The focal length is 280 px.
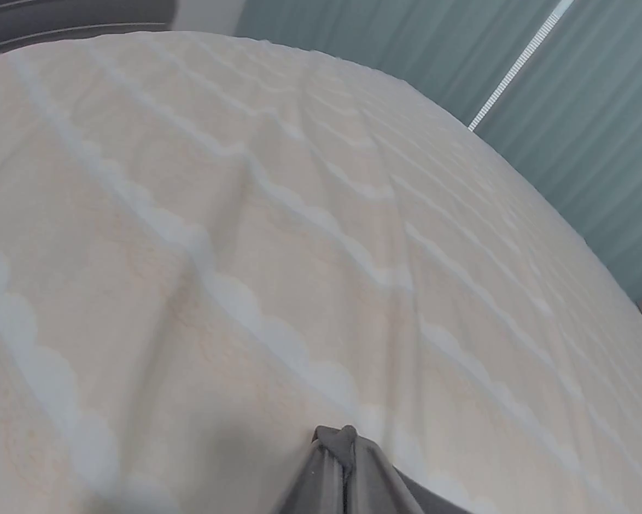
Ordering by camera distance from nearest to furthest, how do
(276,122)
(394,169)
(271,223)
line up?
(271,223) → (276,122) → (394,169)

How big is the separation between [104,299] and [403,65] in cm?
163.8

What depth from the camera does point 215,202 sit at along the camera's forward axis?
145 millimetres

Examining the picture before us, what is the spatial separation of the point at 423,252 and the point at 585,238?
1550 millimetres

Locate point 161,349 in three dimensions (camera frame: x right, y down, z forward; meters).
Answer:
(-0.056, 0.030, 0.088)

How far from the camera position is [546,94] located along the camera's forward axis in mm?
977

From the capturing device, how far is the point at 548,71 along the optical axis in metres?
0.929

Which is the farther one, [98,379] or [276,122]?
[276,122]

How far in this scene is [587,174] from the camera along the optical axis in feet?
3.260

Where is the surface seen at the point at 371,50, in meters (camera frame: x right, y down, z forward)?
(0.246, -1.106, 1.339)

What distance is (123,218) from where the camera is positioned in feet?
0.385

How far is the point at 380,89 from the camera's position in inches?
24.48

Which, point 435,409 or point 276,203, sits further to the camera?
point 276,203

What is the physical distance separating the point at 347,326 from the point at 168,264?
8.2 cm

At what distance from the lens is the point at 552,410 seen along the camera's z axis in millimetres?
151

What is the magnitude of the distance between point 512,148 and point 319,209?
4.719ft

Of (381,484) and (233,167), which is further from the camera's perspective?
(233,167)

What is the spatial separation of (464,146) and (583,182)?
3.258 feet

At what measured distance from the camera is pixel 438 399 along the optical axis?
0.121 m

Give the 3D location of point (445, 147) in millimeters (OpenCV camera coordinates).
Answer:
(229, -210, 492)

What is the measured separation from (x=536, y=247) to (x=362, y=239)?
367 millimetres

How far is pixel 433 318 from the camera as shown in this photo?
15.9cm

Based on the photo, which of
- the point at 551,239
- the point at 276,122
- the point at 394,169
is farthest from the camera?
the point at 551,239
